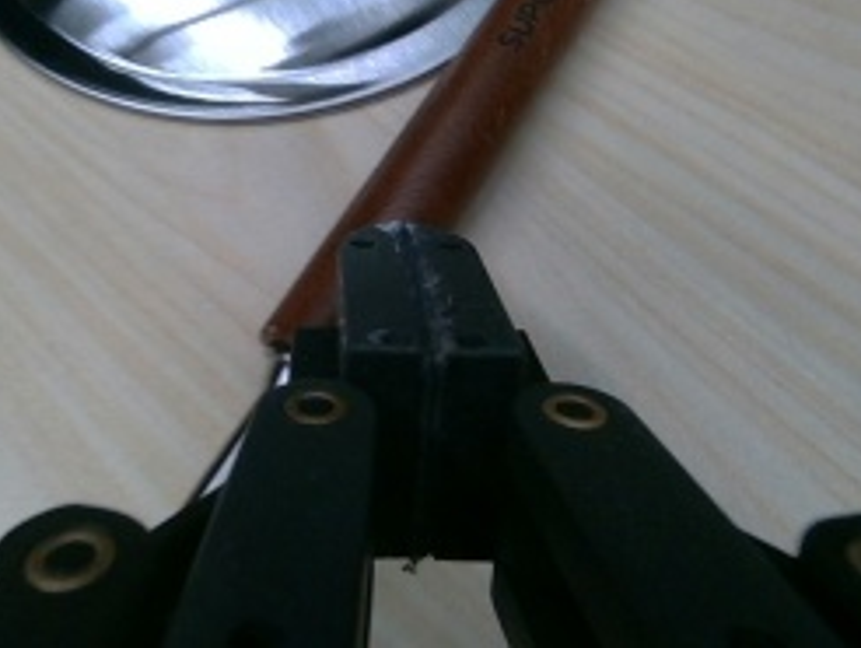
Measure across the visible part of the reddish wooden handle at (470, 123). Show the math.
Real span ≈ 1.6 cm
Opposite edges: (430, 96), (502, 146)
Span in the image = sqrt((502 - 430)^2 + (146 - 96)^2) = 88 px
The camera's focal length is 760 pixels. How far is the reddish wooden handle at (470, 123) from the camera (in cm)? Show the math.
Depth = focal length * real span / span in the image = 760 * 1.6 / 88 = 13.8 cm
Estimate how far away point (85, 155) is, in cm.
15.2
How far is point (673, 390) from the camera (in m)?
0.124
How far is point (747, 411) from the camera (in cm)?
12.2
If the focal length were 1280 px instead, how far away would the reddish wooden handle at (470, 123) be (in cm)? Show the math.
Depth = focal length * real span / span in the image = 1280 * 1.6 / 88 = 23.3 cm
